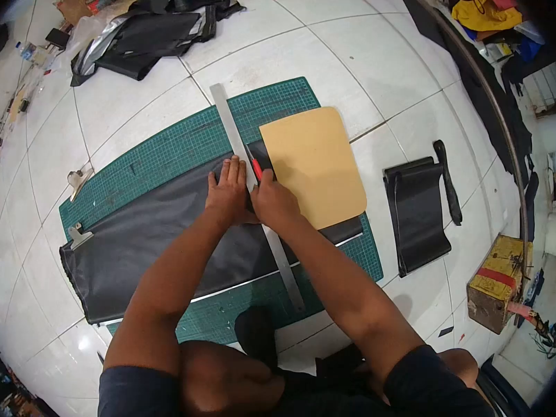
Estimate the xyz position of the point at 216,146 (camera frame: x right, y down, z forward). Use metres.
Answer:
(-0.147, -0.151, 0.483)

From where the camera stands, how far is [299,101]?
49.8 cm

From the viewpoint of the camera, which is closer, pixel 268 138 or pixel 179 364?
pixel 179 364

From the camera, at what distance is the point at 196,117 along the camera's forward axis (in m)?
0.477

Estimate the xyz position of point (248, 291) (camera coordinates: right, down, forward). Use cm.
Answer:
(-7.2, 20.7, 50.0)

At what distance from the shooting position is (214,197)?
1.329 ft

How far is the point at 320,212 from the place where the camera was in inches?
19.71

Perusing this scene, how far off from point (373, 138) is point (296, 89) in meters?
0.247

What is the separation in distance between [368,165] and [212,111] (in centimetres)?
42.5

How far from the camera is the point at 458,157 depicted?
538mm

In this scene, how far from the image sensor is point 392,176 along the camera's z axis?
1.673 feet

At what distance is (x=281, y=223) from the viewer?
369 mm

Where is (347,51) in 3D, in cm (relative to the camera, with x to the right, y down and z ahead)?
(22.4, -48.9, 50.9)

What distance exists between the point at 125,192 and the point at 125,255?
6.99 inches

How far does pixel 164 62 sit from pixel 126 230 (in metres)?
0.506

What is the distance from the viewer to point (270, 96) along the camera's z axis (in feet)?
1.614

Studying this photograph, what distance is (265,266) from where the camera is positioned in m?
0.498

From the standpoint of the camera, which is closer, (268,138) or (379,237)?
(268,138)

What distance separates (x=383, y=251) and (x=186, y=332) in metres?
0.597

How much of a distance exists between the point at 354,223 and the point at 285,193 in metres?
0.221

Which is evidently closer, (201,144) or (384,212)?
(201,144)
